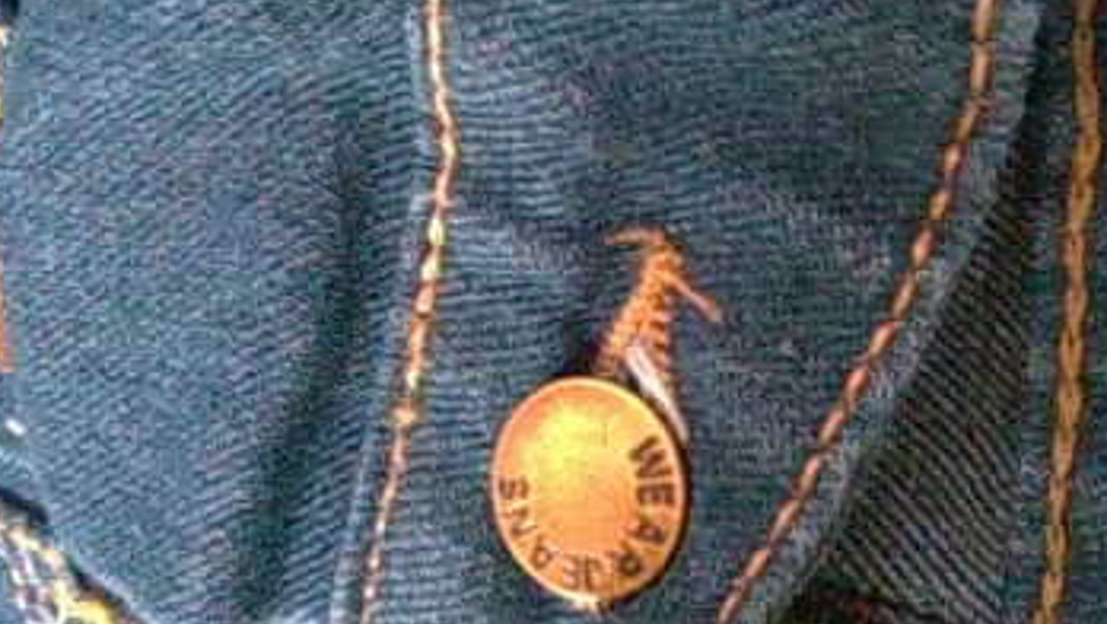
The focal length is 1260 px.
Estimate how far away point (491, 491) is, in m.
0.100
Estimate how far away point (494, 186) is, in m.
0.095
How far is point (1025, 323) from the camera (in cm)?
9.1
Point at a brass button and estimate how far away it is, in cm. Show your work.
Pixel: (590, 466)
Edges: (588, 380), (588, 606)
Span in pixels = 606 - 380 = 226 px
Actual span ~ 1.8 cm
Depth = focal length * actual span / span in pixels = 1260 * 1.8 / 226 = 10.0 cm
